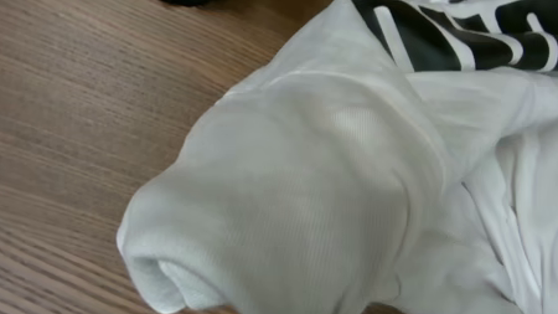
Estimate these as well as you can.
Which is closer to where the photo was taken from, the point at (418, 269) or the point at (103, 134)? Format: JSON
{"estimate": "point at (418, 269)"}
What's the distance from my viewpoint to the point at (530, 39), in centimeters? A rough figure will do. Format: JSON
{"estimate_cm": 21}
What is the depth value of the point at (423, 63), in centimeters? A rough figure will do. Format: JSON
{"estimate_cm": 20}
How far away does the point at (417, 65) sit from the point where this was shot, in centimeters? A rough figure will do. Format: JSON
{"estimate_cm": 20}
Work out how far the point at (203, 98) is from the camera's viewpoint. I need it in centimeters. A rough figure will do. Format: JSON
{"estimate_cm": 25}
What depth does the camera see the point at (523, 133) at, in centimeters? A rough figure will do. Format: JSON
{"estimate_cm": 22}
